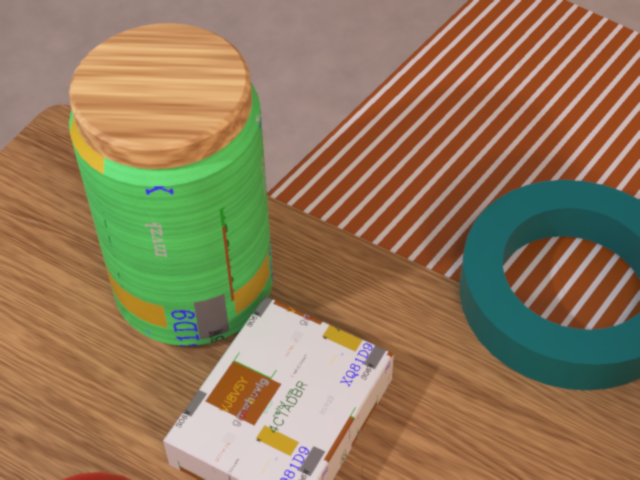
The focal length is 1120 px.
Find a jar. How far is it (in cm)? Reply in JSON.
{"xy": [175, 179], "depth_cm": 46.1}
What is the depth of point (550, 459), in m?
0.522
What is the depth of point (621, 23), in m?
2.019
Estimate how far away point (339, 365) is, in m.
0.525
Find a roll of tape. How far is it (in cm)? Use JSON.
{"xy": [518, 325], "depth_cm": 54.0}
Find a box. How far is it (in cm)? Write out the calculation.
Location: (280, 401)
Opposite edges: (213, 369), (350, 449)
Size in pixels = √((350 - 213)² + (449 - 369)²) = 159 px
Actual size ≈ 7.4 cm
Depth = focal length · actual size / size in pixels = 1120 · 7.4 / 159 = 52.1 cm
